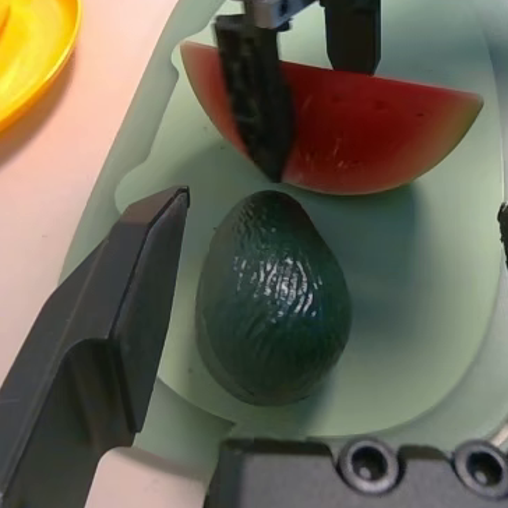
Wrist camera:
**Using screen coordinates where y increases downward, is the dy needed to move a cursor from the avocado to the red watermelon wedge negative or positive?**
negative

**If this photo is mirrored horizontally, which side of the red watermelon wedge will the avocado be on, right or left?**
right

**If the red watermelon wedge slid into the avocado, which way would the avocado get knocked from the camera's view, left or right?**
left

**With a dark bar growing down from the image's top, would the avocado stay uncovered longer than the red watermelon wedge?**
yes

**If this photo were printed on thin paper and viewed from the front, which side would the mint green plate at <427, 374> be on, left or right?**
right

